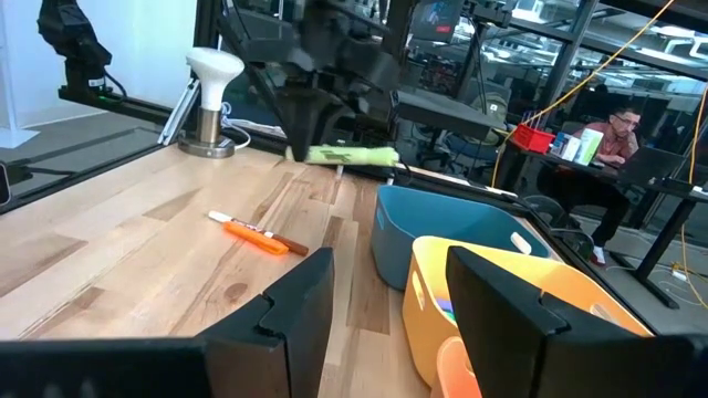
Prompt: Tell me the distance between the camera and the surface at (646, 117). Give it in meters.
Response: 3.25 meters

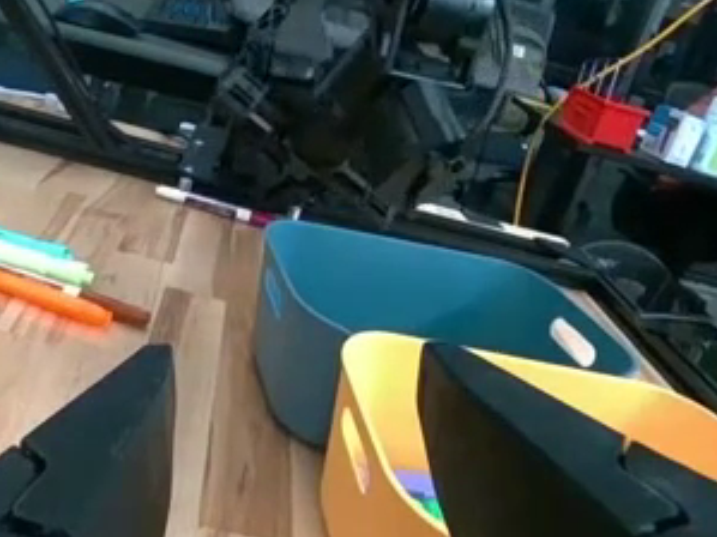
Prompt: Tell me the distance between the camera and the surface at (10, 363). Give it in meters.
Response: 0.39 meters

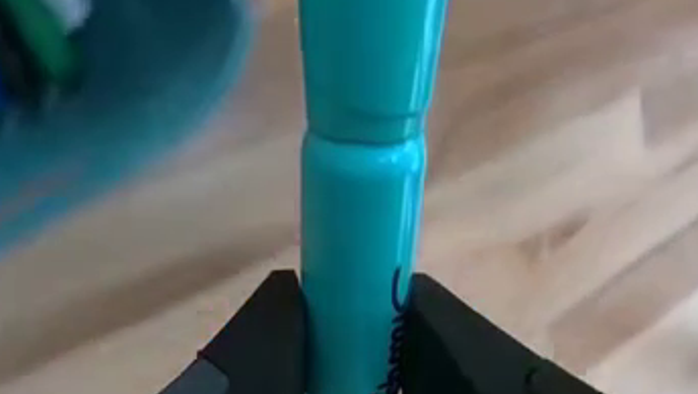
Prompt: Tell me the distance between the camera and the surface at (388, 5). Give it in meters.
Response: 0.07 meters

